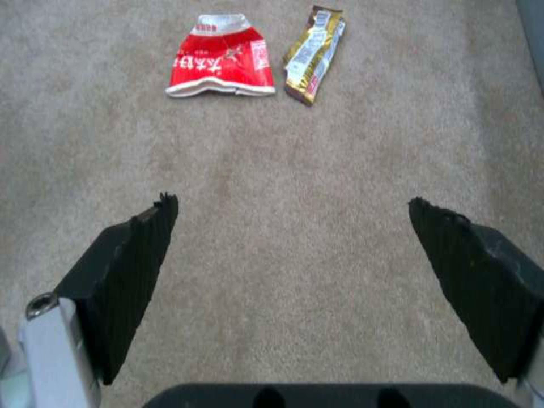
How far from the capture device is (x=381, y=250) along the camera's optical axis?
0.302 m

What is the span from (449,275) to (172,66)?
444mm

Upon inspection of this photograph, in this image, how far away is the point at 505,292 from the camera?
7.7cm

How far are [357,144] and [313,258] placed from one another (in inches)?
5.93

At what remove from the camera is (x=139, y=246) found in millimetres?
90

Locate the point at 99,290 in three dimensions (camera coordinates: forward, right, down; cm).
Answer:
(6.9, -4.4, 1.6)

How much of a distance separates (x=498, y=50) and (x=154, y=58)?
2.042ft

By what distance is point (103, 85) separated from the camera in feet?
1.349

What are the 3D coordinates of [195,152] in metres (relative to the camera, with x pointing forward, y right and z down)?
(0.356, -0.100, -0.052)

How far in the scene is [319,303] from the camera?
0.898 ft

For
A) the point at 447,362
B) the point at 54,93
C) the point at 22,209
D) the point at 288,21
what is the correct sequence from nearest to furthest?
the point at 447,362, the point at 22,209, the point at 54,93, the point at 288,21

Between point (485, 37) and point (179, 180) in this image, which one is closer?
point (179, 180)

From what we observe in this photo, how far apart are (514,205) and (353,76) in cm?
25.5

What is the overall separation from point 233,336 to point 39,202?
262 mm

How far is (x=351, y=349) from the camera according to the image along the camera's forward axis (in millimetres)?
256

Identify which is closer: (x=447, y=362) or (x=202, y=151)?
(x=447, y=362)

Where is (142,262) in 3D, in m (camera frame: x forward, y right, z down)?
(0.091, -0.043, 0.014)

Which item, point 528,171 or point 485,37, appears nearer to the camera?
point 528,171

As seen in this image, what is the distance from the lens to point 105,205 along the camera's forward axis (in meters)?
0.323

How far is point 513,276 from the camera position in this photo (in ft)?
0.247

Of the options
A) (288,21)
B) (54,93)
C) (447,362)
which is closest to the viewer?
(447,362)

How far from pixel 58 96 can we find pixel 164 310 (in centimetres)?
30.7

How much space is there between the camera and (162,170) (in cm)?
34.5
